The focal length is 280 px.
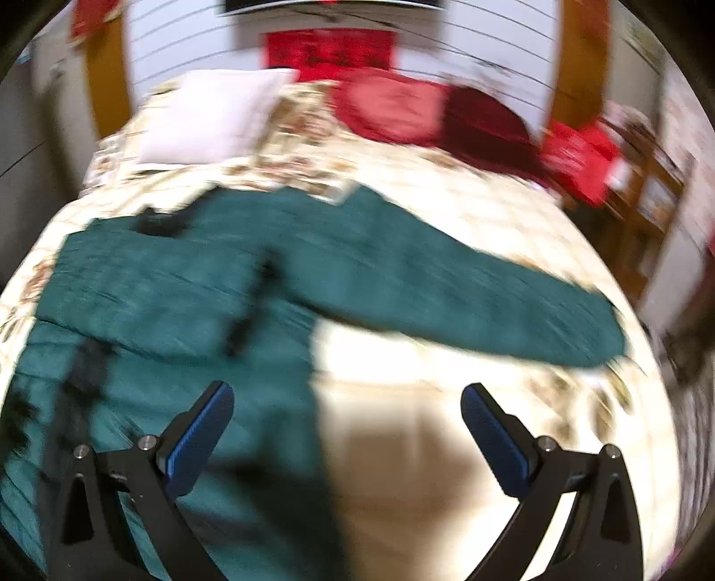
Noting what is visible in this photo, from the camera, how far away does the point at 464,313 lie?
0.235 m

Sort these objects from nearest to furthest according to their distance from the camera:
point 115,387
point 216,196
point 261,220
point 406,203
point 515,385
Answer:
1. point 115,387
2. point 515,385
3. point 261,220
4. point 216,196
5. point 406,203

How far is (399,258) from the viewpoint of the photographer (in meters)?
0.259

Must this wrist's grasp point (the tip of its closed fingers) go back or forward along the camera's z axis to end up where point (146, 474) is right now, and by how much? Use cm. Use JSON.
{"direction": "back", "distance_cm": 8.2}

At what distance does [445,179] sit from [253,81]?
1.976 feet

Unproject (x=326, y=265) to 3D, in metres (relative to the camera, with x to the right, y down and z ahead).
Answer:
(-0.016, -0.036, 0.239)

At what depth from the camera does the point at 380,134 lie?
0.754m

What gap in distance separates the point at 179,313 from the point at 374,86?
920mm

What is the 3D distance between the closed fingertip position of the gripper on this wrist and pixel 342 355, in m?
0.103

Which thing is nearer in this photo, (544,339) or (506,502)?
(506,502)

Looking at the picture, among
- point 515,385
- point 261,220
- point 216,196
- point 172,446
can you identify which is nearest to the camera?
point 172,446

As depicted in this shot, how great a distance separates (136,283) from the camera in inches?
8.70

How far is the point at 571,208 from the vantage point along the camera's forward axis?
66.9 centimetres

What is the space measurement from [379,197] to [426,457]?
0.866 feet

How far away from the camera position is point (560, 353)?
21.7 cm

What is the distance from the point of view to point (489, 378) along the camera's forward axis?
21.7 cm

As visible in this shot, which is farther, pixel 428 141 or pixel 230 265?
pixel 428 141

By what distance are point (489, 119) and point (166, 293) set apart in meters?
1.065

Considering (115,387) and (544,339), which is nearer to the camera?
(115,387)

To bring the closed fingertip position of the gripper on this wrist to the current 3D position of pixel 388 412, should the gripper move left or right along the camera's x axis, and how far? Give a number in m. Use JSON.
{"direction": "right", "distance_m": 0.032}

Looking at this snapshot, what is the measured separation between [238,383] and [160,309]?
10.6 centimetres

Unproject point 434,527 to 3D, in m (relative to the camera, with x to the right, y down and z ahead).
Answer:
(0.063, 0.156, 0.138)

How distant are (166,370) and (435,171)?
58.9 centimetres

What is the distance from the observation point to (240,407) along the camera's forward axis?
0.174 m

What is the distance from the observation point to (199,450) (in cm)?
7.1

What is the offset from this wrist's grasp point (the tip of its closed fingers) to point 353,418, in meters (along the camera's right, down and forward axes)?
(0.005, 0.050, 0.067)

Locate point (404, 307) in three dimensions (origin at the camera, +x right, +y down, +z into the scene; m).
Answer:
(0.050, 0.001, 0.230)
